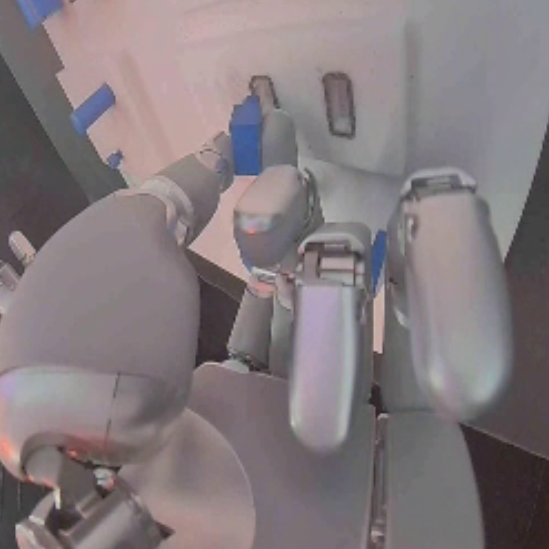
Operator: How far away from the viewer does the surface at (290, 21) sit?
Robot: 10.0cm
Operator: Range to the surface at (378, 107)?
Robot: 10.0cm
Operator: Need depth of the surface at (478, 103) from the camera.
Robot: 8.5cm
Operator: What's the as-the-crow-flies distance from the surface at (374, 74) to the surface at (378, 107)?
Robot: 1.1cm
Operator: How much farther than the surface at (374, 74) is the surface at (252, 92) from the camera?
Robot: 3.4cm
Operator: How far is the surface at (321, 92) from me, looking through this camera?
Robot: 10.9cm
